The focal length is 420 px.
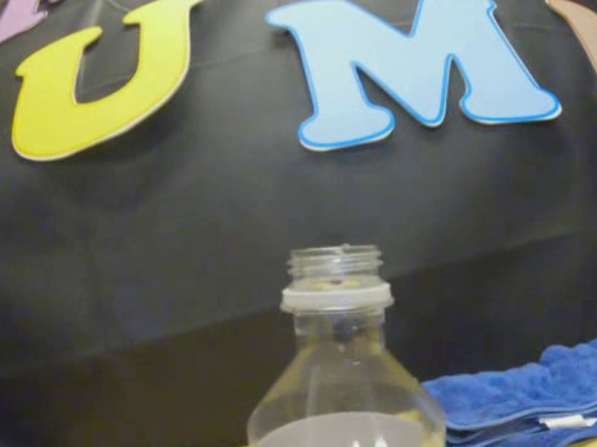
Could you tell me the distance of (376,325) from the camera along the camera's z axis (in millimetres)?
107

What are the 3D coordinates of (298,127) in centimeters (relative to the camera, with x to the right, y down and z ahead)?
(-0.2, -13.6, 49.2)

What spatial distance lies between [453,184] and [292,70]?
0.27 m

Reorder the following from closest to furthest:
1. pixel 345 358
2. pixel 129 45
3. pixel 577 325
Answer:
pixel 345 358
pixel 577 325
pixel 129 45

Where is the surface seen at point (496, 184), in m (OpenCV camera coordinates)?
(0.240, -0.065, 0.465)

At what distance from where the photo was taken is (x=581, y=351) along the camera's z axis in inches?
14.95

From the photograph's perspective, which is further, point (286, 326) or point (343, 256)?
point (286, 326)

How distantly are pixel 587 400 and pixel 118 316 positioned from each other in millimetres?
535

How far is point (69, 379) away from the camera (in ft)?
1.49

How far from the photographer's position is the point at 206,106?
50.5 cm

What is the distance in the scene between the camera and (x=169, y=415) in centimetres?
44.4

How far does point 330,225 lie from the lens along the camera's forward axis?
1.528 feet

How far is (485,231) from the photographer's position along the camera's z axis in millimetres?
456

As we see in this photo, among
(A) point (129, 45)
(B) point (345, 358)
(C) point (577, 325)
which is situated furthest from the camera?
(A) point (129, 45)

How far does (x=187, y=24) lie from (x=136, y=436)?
665 mm

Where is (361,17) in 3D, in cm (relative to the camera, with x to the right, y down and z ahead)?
(7.7, -35.0, 52.5)

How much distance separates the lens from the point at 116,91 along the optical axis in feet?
1.73

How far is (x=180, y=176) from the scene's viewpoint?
19.20 inches

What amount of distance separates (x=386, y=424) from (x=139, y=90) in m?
0.57

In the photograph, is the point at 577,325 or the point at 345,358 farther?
the point at 577,325

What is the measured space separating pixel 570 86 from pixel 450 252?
401 mm

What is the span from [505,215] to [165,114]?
17.82 inches
